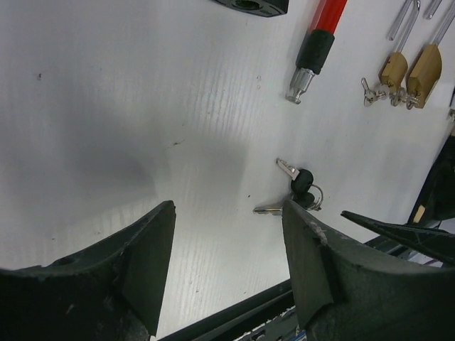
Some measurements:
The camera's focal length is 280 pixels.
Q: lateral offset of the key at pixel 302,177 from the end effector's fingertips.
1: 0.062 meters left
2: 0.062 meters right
2
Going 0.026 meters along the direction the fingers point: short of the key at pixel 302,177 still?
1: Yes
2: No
1
